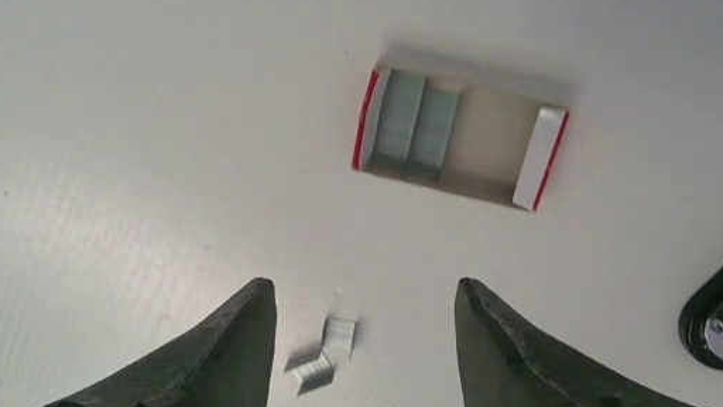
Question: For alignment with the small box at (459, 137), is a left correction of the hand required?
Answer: no

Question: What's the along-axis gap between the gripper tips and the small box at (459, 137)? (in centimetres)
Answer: 7.9 cm

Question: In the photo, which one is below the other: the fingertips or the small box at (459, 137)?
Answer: the fingertips

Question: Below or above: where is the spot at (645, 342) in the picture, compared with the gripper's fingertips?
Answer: below

